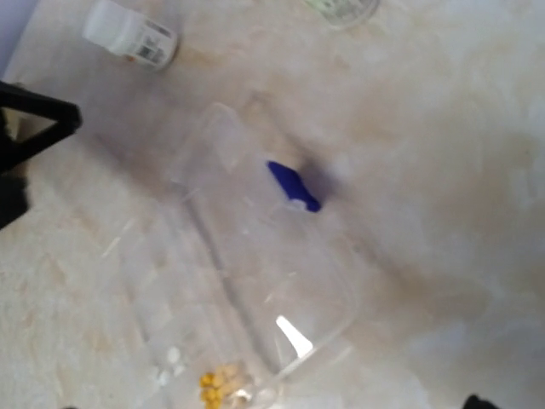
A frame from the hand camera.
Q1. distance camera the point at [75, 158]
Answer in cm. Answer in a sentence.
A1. The depth of the point at [75, 158] is 35.3 centimeters.

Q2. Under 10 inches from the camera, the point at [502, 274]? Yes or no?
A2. yes

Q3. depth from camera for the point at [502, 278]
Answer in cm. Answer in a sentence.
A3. Measured from the camera, the point at [502, 278] is 13.6 centimeters away.

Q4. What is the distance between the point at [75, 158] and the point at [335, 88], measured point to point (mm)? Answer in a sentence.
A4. Measured point to point, the point at [75, 158] and the point at [335, 88] are 249 millimeters apart.

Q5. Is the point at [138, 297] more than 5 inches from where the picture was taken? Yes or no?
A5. yes

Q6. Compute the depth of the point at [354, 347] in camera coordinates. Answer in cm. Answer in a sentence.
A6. In camera coordinates, the point at [354, 347] has a depth of 16.3 centimeters.

